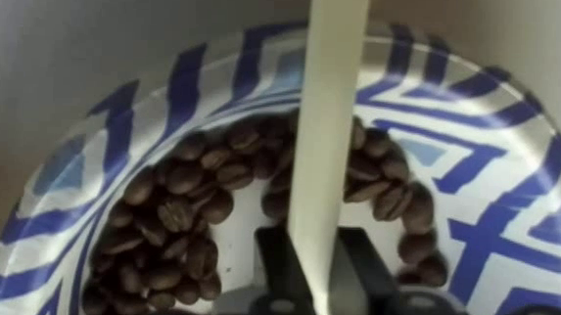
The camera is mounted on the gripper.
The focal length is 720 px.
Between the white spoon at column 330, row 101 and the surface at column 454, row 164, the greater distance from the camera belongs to the surface at column 454, row 164.
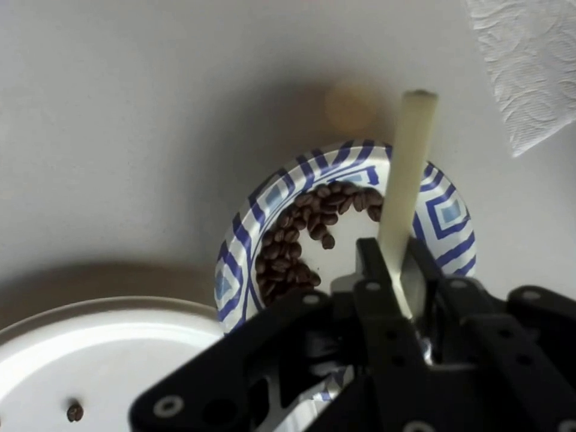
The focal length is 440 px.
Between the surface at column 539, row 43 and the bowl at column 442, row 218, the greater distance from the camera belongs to the surface at column 539, row 43.
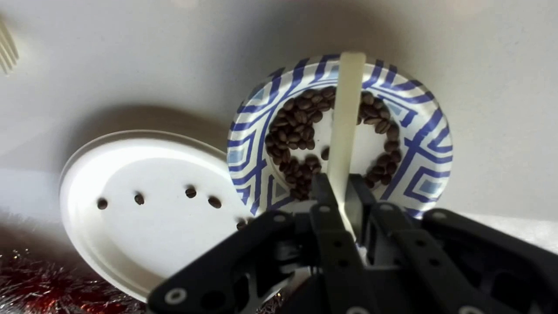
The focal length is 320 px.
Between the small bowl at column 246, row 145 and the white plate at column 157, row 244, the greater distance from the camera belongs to the white plate.
